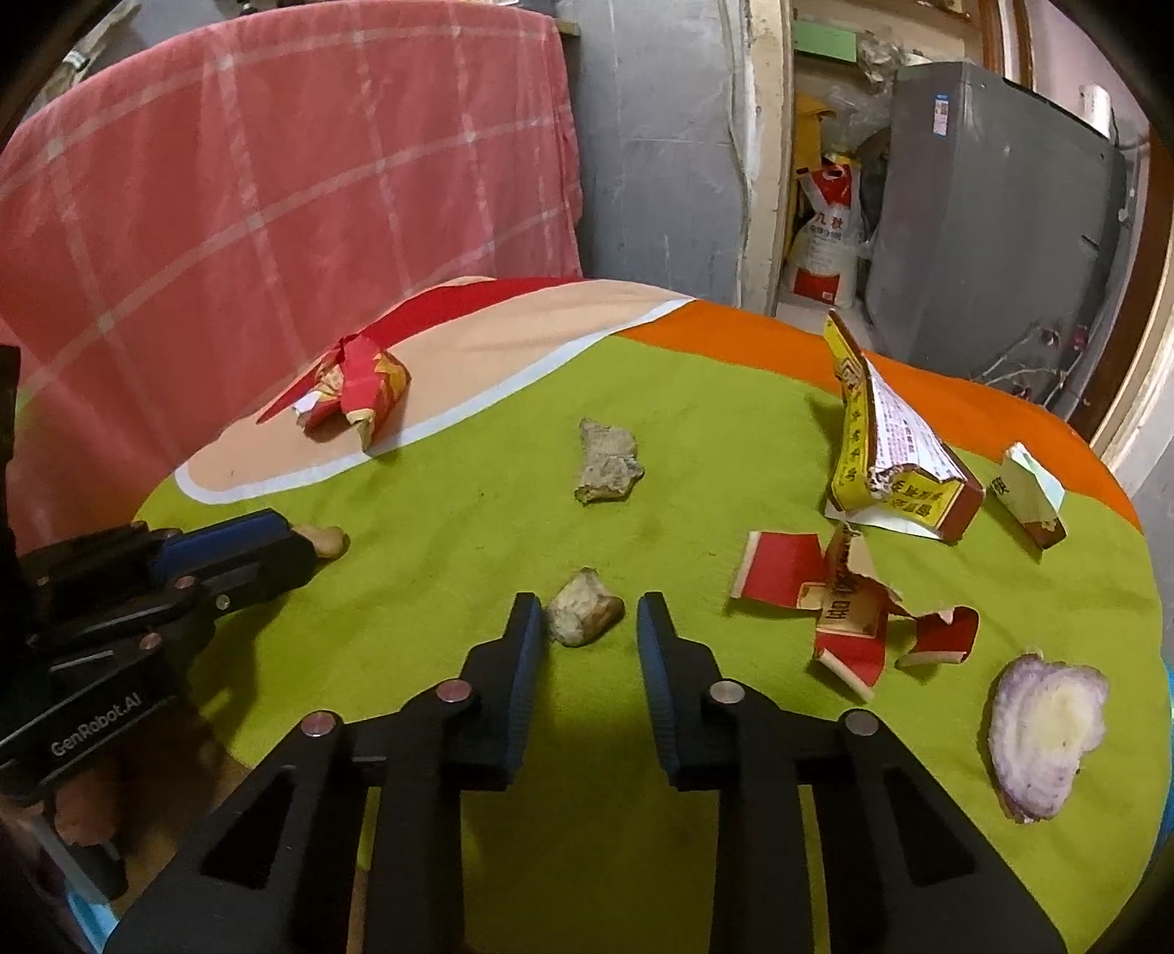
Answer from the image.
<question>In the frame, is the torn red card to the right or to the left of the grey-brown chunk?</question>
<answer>right</answer>
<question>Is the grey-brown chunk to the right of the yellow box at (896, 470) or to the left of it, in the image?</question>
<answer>left</answer>
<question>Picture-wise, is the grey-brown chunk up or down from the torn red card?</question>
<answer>up</answer>
